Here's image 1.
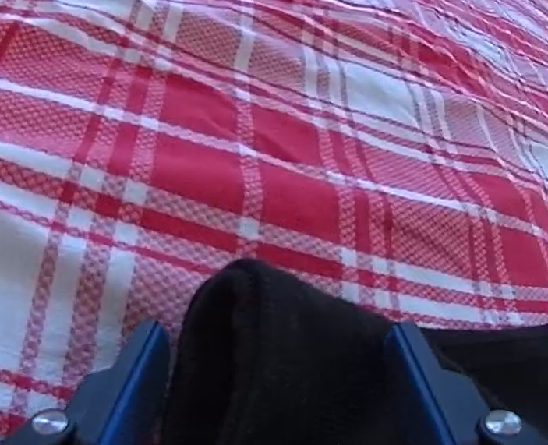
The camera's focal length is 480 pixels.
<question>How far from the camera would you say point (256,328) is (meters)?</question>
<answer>Roughly 0.109 meters</answer>
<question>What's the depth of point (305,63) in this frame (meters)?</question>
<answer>Roughly 0.245 meters</answer>
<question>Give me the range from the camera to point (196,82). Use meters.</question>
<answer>Roughly 0.198 meters</answer>
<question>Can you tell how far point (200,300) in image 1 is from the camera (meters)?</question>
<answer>Roughly 0.119 meters</answer>
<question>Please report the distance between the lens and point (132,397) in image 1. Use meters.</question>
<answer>Roughly 0.089 meters</answer>
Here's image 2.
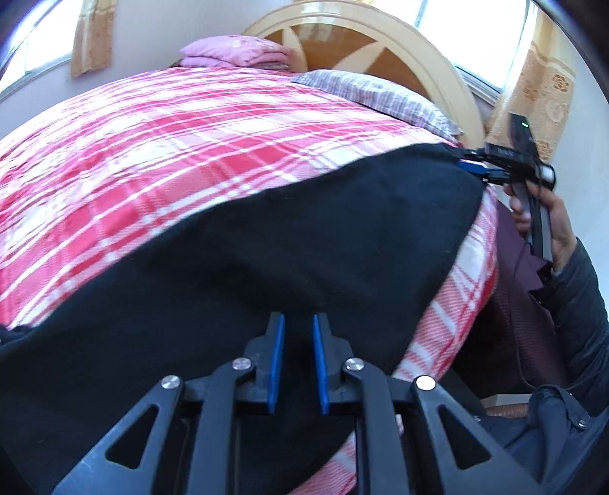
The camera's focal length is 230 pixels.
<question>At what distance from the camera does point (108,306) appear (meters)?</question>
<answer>Roughly 0.097 meters</answer>
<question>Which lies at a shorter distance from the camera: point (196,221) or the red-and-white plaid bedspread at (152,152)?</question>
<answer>Point (196,221)</answer>
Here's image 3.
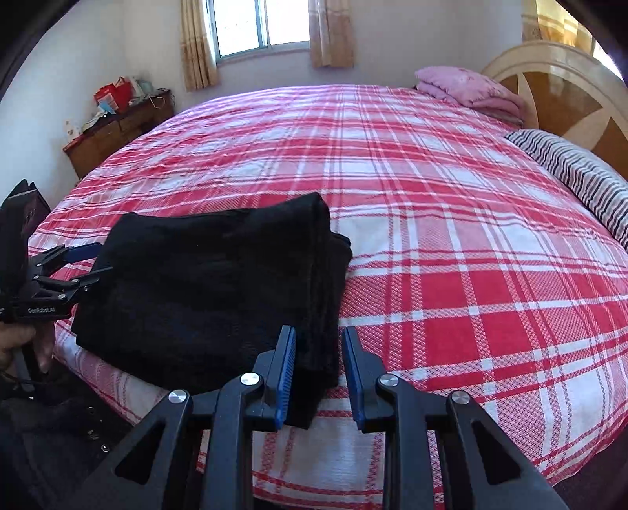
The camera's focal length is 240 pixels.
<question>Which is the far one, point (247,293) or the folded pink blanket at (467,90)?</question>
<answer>The folded pink blanket at (467,90)</answer>
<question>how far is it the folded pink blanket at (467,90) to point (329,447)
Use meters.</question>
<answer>Roughly 1.204 meters</answer>
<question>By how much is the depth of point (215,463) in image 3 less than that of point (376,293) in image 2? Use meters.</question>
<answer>0.104 meters</answer>
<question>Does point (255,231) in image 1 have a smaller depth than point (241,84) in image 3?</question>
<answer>Yes</answer>
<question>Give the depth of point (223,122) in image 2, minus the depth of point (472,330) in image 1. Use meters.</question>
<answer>0.145 meters</answer>
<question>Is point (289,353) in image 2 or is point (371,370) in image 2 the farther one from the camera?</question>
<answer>Point (289,353) in image 2</answer>
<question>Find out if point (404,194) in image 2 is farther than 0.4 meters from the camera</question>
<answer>No</answer>
